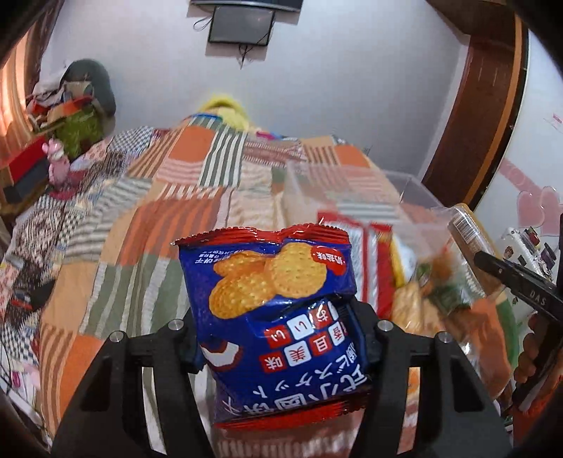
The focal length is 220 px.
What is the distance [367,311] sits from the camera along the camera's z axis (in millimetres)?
82

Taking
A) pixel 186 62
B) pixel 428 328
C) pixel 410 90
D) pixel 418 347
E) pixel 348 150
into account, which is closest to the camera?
pixel 418 347

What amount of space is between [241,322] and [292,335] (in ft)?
0.057

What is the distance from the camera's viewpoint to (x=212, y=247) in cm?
8.5

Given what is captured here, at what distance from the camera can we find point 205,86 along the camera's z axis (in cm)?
117.7

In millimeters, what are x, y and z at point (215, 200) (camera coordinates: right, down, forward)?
(-119, -51, 372)

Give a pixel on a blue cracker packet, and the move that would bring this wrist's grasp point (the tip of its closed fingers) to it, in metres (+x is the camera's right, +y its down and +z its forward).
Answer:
(278, 303), offset (-0.001, -0.010, -0.063)

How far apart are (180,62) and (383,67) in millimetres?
1512

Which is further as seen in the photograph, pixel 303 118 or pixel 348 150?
pixel 303 118

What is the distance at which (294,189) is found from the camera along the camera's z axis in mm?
275

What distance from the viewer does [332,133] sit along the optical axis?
1.609 metres

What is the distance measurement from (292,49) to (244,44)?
33.0cm

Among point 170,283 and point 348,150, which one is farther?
point 348,150

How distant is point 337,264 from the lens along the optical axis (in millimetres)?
85

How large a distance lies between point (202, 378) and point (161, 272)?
13.9cm

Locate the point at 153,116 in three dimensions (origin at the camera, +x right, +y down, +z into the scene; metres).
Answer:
(-0.926, -0.808, 1.210)

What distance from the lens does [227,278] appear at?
7.5cm

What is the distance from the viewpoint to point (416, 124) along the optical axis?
161.7 cm
